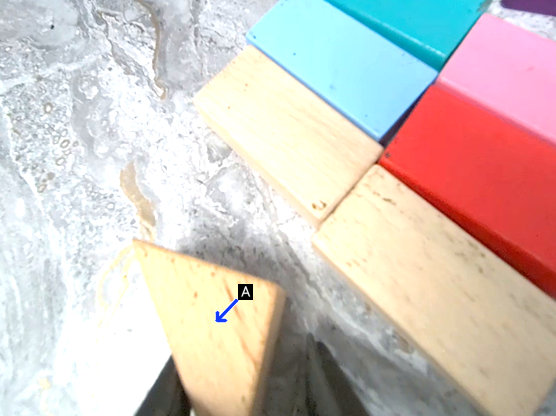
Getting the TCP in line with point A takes 9 mm left and 22 mm up.
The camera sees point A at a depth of 81 mm.
